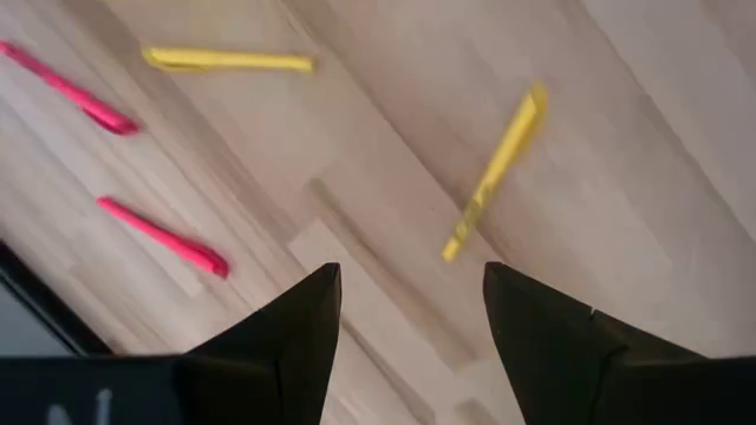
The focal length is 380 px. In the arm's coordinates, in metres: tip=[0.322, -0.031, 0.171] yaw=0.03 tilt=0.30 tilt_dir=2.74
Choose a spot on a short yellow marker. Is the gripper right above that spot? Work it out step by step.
Short yellow marker: pixel (496, 171)
Spot straight below the gripper: (462, 188)
Offset right in the picture ≈ 0.023 m
Offset up in the picture ≈ 0.012 m
Picture right, in the arm's axes = (cos(yaw), sin(yaw)) = (cos(0.03), sin(0.03)) = (1.000, 0.030)
Picture up, in the arm's axes = (-sin(yaw), cos(yaw)) = (-0.030, 1.000)
Move = offset right * picture right + offset up * picture up = 0.023 * (1.000, 0.030) + 0.012 * (-0.030, 1.000) = (0.023, 0.013) m
New position = tip + move = (0.322, -0.031) + (0.023, 0.013) = (0.345, -0.018) m
Length of the move = sqrt(0.023^2 + 0.013^2) = 0.026 m
Lined up (within 0.02 m)? 0.026 >= 0.02, so no
